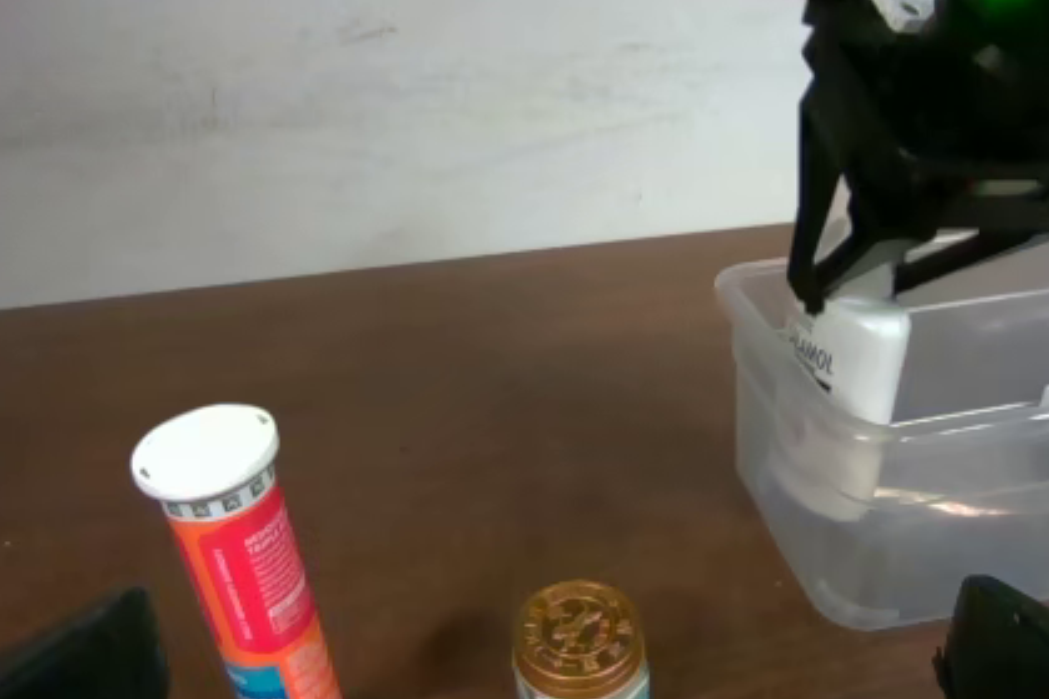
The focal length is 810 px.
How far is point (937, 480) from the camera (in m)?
0.253
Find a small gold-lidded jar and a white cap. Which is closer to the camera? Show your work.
Small gold-lidded jar: at (578, 627), depth ≈ 24.6 cm
White cap: at (206, 450), depth ≈ 19.7 cm
Comparison: 19.7 < 24.6
Closer to the camera: white cap
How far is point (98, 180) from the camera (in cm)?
56.7
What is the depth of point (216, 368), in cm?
50.6
